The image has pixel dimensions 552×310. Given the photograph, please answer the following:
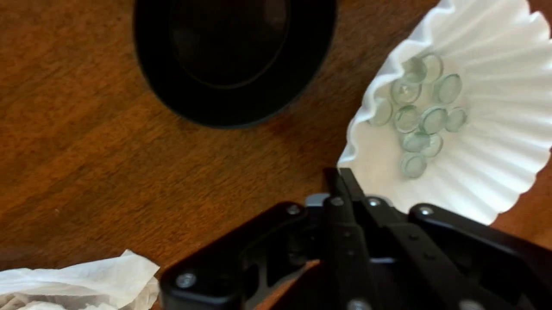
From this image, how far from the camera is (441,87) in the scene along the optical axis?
0.20 m

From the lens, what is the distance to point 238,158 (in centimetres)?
19.9

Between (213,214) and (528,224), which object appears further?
(528,224)

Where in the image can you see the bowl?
[487,112]

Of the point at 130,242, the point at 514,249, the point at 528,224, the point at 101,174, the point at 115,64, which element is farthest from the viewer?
the point at 528,224

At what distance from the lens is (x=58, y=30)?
0.15m

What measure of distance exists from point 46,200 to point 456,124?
260 millimetres

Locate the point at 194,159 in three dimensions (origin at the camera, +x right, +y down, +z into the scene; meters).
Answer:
(-0.051, 0.002, 0.192)

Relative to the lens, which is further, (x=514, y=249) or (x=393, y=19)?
(x=393, y=19)

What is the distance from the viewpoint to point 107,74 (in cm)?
16.2

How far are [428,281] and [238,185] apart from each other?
0.14 metres

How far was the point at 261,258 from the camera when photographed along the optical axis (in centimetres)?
10.3

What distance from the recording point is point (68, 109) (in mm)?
164

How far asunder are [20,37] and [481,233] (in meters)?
0.21

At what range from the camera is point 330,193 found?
0.14 meters

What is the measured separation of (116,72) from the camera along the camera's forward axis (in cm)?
16.3

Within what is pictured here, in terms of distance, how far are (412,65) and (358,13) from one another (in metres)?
0.05

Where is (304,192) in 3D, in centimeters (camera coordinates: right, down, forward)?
(1.8, 2.5, 22.3)
